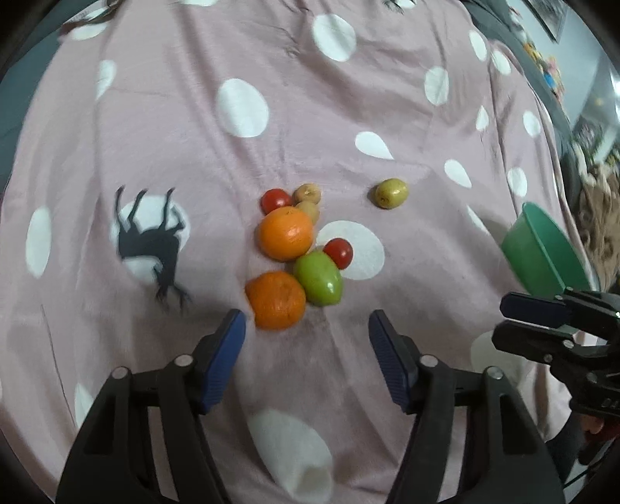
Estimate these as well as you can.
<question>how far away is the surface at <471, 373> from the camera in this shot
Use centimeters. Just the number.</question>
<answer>6.7</answer>
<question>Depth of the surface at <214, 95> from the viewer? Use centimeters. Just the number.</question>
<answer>18.9</answer>
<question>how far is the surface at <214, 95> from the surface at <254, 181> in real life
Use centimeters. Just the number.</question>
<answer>10.5</answer>
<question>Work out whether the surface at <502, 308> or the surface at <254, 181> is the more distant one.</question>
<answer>surface at <254, 181></answer>
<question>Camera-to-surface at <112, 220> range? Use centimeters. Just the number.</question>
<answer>13.3</answer>
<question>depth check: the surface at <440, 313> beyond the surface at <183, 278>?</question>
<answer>yes</answer>
